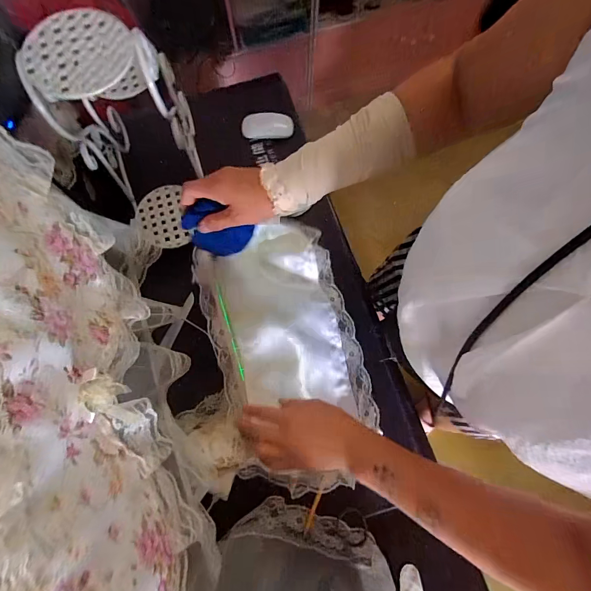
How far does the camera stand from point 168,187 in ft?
2.02

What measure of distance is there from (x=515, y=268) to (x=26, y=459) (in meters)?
0.35

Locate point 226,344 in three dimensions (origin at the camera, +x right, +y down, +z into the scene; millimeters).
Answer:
(-110, 78, 515)

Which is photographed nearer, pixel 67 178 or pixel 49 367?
pixel 49 367

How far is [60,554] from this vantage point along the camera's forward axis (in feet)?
0.69

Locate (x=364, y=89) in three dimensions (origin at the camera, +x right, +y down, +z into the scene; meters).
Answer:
(0.245, -0.736, 1.152)

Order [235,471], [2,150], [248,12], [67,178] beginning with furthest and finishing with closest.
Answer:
[248,12] > [235,471] > [67,178] > [2,150]

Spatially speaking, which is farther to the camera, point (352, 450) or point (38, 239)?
point (352, 450)

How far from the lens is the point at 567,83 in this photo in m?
0.19

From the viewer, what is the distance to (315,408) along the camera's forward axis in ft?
1.38

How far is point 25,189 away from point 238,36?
1.17 metres

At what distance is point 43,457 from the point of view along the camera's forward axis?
229 mm

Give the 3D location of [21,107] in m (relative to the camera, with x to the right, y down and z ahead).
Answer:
(-0.370, -0.254, 0.437)

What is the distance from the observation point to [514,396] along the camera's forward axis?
0.23 meters

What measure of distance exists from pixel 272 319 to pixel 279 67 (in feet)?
3.69

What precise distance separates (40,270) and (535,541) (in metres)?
0.48

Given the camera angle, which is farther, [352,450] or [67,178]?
[67,178]

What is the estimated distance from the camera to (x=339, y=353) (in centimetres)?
59.2

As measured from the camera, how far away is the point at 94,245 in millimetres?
374

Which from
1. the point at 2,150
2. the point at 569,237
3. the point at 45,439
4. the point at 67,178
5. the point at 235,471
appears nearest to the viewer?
the point at 569,237

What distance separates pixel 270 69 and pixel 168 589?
1453 millimetres

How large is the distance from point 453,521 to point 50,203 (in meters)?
0.51

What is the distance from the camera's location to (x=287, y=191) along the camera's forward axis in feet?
1.25
